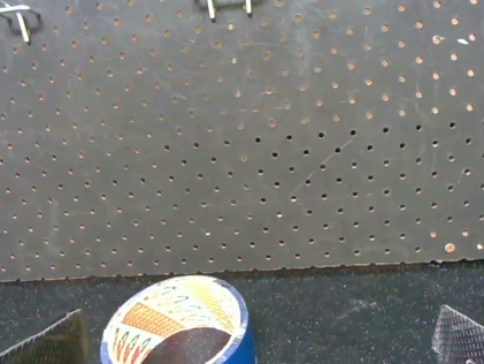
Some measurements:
### Tool tip moves 100 millimeters along its heading. Still short of the pegboard at column 263, row 137 afterwards?
yes

### Tool tip moves 89 millimeters along its heading. Still short of the tape roll at column 161, row 321 afterwards?
yes

### For alignment with the tape roll at column 161, row 321, would you move the gripper left or right?
Left!

